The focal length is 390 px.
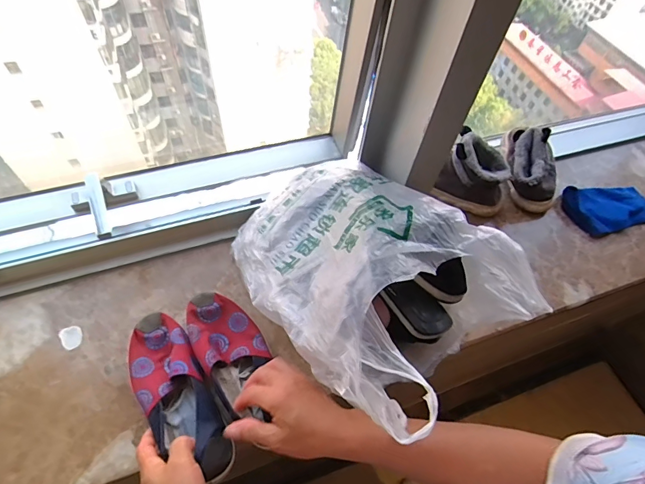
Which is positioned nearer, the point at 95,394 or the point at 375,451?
the point at 375,451

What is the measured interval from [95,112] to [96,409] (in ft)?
1.56

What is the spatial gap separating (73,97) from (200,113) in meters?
0.21

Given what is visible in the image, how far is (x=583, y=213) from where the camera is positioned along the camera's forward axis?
0.80 metres

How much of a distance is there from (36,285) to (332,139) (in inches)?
22.95

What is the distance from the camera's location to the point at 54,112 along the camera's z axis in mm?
615

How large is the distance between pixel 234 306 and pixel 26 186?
37.2cm

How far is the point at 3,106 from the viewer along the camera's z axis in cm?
56.3

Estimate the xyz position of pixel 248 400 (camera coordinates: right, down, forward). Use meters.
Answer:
(-0.085, 0.182, 0.445)

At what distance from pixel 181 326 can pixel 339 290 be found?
0.29 metres

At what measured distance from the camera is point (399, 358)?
37.9cm

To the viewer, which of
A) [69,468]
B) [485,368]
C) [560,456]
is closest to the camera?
[560,456]

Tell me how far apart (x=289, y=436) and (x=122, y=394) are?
0.902 feet

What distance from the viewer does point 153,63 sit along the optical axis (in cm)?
69.4

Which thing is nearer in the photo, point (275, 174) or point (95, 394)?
point (95, 394)

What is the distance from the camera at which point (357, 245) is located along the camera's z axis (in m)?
0.44

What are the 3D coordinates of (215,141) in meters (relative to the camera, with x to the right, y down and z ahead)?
(-0.214, -0.200, 0.775)

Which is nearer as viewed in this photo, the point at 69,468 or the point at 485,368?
the point at 69,468

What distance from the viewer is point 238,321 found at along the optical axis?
59.0 cm

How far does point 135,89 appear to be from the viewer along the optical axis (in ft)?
2.29

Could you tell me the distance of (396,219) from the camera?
18.22 inches

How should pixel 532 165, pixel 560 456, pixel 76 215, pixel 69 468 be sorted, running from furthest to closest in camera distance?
pixel 532 165, pixel 76 215, pixel 69 468, pixel 560 456

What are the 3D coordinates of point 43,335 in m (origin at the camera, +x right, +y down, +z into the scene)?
(-0.424, 0.142, 0.588)
